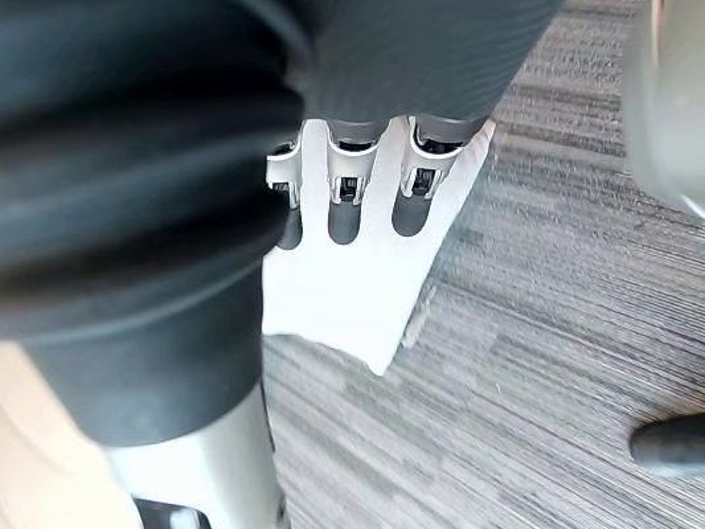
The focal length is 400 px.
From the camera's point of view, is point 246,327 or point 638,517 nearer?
point 246,327

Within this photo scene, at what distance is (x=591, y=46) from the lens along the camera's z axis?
1.655 feet

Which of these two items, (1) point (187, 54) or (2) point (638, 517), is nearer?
(1) point (187, 54)

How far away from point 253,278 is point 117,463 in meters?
0.04

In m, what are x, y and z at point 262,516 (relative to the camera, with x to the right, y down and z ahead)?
(-0.017, 0.048, 0.072)

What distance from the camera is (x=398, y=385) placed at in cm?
66.0

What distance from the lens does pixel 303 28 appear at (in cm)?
6.1

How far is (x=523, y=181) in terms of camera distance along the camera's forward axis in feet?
1.80

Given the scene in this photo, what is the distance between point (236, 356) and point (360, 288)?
493 millimetres

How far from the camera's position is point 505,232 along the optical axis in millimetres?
563

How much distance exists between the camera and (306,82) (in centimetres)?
7.3

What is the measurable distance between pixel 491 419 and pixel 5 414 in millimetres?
732

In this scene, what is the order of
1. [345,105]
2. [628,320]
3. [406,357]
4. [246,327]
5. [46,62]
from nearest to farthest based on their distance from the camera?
[46,62], [246,327], [345,105], [628,320], [406,357]

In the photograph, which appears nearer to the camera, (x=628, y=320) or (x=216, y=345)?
(x=216, y=345)

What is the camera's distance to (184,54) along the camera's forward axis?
0.05 meters

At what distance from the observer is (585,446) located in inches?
21.18

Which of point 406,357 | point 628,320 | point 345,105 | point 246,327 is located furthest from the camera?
point 406,357

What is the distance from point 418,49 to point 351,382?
0.68 m

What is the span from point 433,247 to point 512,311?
140mm

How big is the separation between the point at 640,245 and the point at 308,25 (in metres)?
0.55

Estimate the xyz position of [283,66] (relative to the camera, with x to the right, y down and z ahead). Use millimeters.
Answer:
(-11, -32, 64)

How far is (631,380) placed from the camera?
1.670ft

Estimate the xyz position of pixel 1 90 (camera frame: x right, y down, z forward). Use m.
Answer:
(-0.037, -0.018, 0.039)
